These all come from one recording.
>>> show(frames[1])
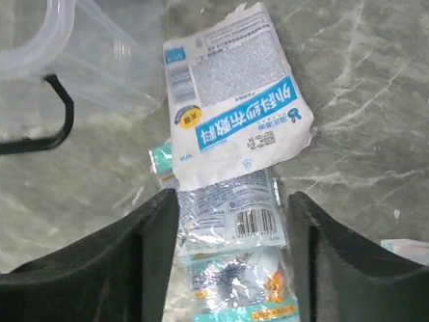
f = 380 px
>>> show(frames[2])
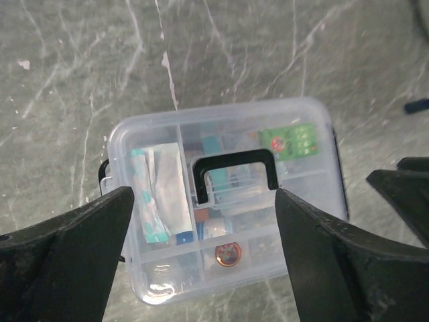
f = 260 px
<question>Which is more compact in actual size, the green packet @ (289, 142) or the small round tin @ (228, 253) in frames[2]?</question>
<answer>The small round tin</answer>
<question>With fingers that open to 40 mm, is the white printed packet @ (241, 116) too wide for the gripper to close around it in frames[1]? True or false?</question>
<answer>True</answer>
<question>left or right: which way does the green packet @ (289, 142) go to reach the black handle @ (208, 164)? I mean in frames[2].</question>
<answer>Left</answer>
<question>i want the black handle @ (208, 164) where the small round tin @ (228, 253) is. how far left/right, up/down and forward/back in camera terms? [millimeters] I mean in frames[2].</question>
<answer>Right 20 mm, down 87 mm and forward 20 mm</answer>
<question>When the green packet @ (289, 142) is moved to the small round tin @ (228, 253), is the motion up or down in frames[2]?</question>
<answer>Down</answer>
